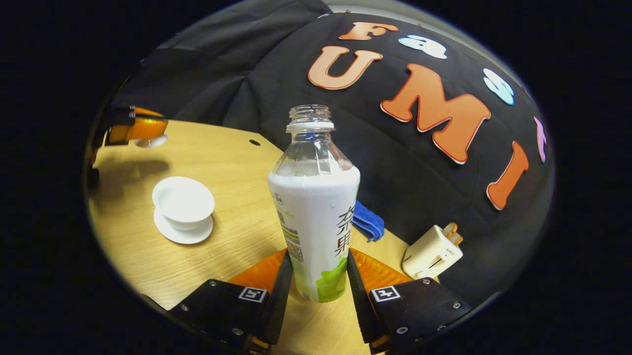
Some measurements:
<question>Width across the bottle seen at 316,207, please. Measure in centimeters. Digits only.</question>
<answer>4.7</answer>
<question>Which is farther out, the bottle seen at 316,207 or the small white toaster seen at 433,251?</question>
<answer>small white toaster</answer>
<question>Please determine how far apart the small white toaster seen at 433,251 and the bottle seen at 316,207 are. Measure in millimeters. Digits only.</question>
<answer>416</answer>
